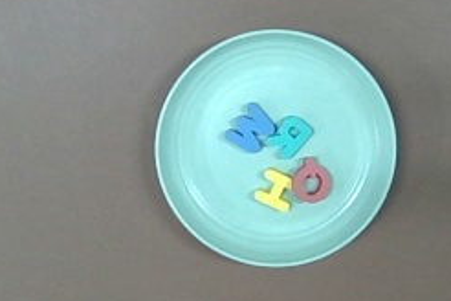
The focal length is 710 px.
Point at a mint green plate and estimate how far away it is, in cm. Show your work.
Position in the image: (296, 74)
Opposite edges: (156, 148), (395, 148)
Size in the image = 395 − 156 = 239 px
Real size ≈ 19.9 cm
Depth = focal length × real size / size in the image = 710 × 19.9 / 239 = 59.1 cm
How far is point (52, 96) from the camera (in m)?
0.615
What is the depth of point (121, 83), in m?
0.613
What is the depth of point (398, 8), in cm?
59.8
